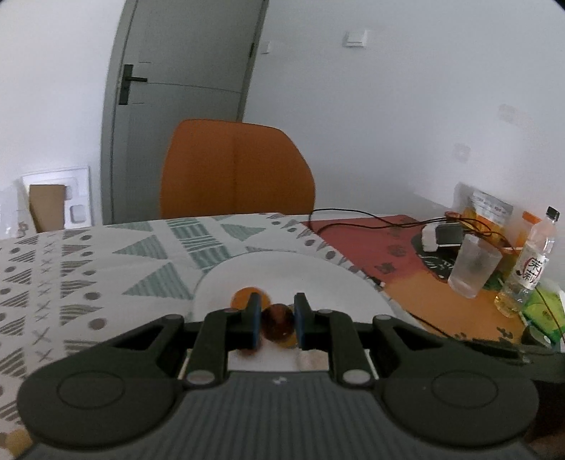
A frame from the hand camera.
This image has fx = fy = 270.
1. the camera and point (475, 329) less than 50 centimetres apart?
Yes
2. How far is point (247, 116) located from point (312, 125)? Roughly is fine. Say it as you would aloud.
Sixty-one centimetres
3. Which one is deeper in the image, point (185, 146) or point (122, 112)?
Point (122, 112)
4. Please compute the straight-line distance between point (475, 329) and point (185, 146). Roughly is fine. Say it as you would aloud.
Seventy-two centimetres
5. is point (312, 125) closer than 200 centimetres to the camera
Yes
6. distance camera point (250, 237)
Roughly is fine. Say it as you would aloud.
Forty-two centimetres
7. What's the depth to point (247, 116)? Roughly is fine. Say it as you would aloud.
One hundred fifty-eight centimetres
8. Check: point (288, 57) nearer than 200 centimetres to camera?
Yes
